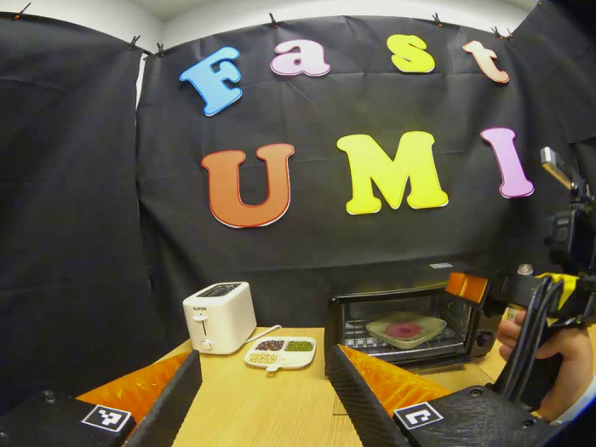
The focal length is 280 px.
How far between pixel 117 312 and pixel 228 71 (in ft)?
3.466

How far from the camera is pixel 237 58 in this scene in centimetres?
88.1

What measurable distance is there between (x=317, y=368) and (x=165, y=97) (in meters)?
1.122

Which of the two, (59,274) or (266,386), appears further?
(59,274)

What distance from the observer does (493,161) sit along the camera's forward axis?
739 mm

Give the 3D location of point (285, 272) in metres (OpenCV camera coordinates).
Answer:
(-0.037, 0.176, 0.840)

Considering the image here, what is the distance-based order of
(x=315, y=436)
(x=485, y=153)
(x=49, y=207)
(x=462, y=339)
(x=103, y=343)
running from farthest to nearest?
(x=485, y=153) > (x=103, y=343) > (x=49, y=207) > (x=462, y=339) > (x=315, y=436)

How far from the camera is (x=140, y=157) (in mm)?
840

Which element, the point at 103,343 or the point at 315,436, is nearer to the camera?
the point at 315,436

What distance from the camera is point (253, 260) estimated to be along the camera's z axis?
852 mm

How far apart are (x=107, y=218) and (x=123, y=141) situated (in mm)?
312

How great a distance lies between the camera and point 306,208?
0.848 meters

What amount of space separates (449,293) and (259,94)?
2.957ft

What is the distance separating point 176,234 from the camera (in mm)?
857

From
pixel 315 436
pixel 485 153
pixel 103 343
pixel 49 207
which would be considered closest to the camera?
pixel 315 436

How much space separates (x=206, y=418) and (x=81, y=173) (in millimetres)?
793

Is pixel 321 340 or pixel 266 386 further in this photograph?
pixel 321 340

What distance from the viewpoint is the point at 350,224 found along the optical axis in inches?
32.77

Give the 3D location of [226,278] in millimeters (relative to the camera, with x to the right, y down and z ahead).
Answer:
(-232, 207, 857)

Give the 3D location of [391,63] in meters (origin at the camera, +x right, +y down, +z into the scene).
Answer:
(0.372, -0.685, 0.820)

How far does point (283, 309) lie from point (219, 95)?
89.3 centimetres

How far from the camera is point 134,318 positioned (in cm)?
71.6

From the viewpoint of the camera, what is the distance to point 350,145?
33.25 inches
